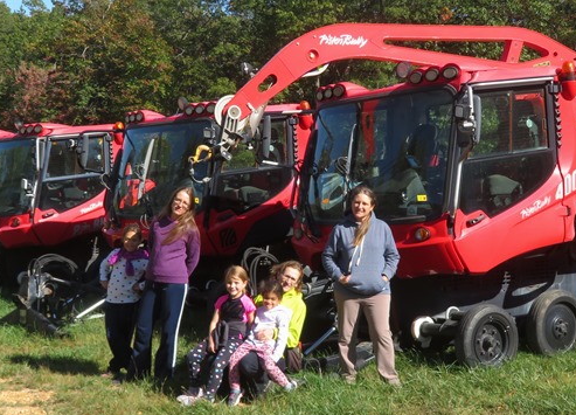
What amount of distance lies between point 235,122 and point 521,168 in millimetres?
2861

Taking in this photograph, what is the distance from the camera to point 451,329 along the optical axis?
7554mm

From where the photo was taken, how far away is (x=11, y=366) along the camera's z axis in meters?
8.64

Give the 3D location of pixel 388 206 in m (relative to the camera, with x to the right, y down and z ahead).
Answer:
(0.88, -0.01, 7.74)

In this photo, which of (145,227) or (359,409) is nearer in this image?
(359,409)

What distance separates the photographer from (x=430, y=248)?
7.33m

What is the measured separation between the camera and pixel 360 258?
6927 millimetres

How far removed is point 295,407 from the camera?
21.4ft

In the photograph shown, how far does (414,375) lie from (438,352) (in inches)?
38.5

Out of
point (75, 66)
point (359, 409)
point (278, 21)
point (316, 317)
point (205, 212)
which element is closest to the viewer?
point (359, 409)

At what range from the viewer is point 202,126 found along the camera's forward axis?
1104cm

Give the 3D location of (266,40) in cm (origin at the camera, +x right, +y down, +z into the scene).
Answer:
(-74, -586, 3115)

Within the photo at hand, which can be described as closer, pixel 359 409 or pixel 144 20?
pixel 359 409

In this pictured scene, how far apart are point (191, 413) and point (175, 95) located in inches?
1098

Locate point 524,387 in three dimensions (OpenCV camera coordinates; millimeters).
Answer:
(1799, 1371, 6783)

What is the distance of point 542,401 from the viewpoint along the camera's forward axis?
20.9 ft

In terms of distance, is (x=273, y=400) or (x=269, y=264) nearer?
(x=273, y=400)

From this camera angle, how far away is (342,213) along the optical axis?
820 cm

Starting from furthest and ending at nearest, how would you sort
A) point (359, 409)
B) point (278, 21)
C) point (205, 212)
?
1. point (278, 21)
2. point (205, 212)
3. point (359, 409)

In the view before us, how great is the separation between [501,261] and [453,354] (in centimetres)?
104

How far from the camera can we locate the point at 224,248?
1069 cm

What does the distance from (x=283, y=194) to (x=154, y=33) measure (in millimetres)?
27813

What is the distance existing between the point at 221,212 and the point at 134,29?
27881 millimetres
